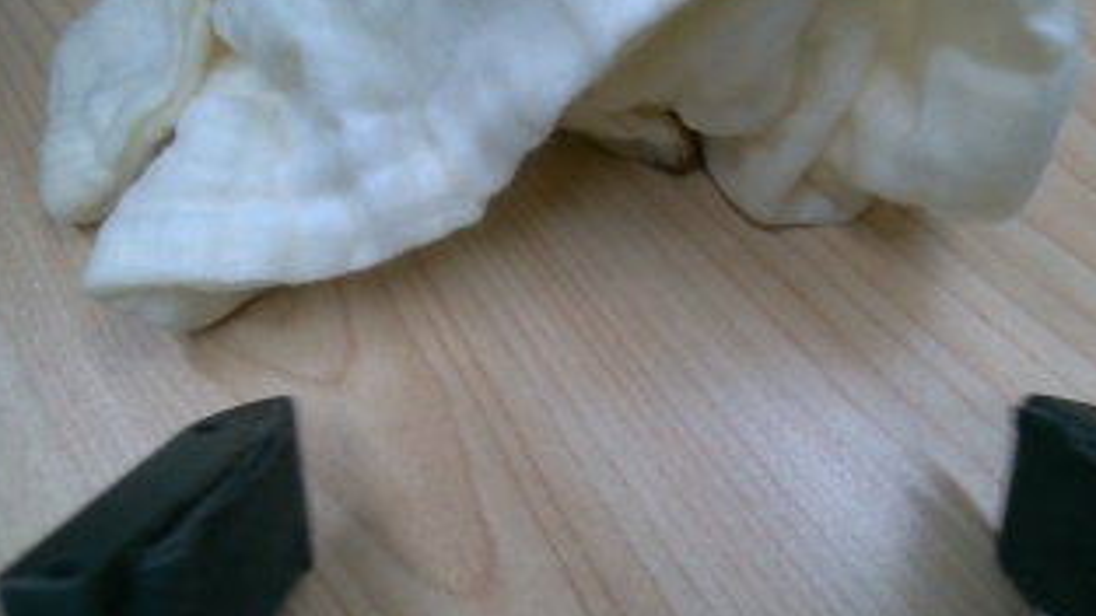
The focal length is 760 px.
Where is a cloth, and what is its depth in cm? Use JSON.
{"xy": [544, 92], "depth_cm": 8.6}
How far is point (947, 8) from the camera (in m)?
0.097
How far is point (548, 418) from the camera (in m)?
0.106
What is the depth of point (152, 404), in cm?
10.6
